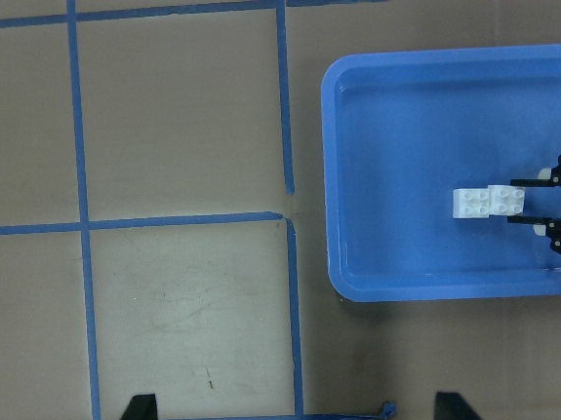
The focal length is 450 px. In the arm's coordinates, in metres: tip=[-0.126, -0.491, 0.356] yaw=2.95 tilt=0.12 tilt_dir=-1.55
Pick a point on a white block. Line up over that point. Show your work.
White block: pixel (469, 200)
Going straight down, the gripper lands at: (284, 285)
Error right in the image ≈ 0.203 m
Error up in the image ≈ 0.092 m
Image right, in the arm's axes = (cos(yaw), sin(yaw)) = (cos(2.95), sin(2.95)) = (-0.982, 0.190)
Image up, in the arm's axes = (-sin(yaw), cos(yaw)) = (-0.190, -0.982)
Move = error right * image right + error up * image up = 0.203 * (-0.982, 0.190) + 0.092 * (-0.190, -0.982) = (-0.217, -0.052) m
New position = tip + move = (-0.126, -0.491) + (-0.217, -0.052) = (-0.343, -0.543) m
Length of the move = sqrt((-0.217)^2 + (-0.052)^2) = 0.223 m
Lined up before moving (within 0.02 m)? 0.223 >= 0.02, so no
